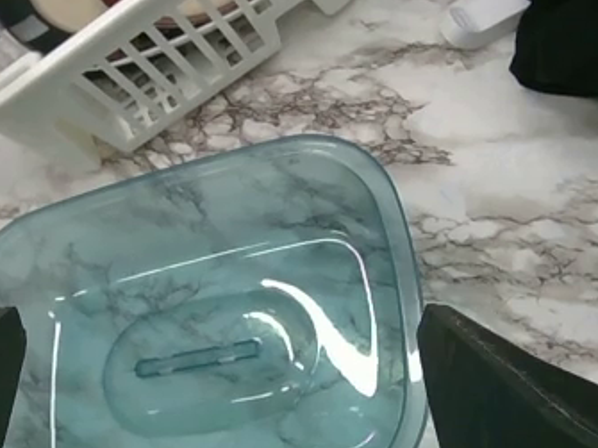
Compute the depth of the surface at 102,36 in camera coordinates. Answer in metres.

0.48 m

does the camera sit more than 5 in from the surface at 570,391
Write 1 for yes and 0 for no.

0

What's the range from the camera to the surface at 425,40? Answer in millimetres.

572 mm

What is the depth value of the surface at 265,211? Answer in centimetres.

56 cm

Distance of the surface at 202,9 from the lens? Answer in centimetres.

55 cm

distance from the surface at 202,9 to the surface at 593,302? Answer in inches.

14 in

